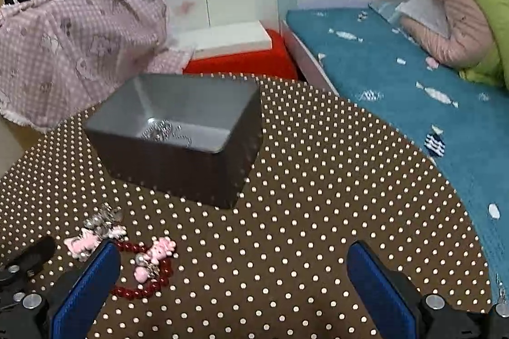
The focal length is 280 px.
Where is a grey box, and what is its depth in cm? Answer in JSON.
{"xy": [206, 160], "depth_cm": 19.6}
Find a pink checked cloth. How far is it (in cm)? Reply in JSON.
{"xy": [49, 57], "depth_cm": 66.3}
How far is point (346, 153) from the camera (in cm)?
26.3
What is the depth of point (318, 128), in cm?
29.1
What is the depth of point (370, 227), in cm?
20.5
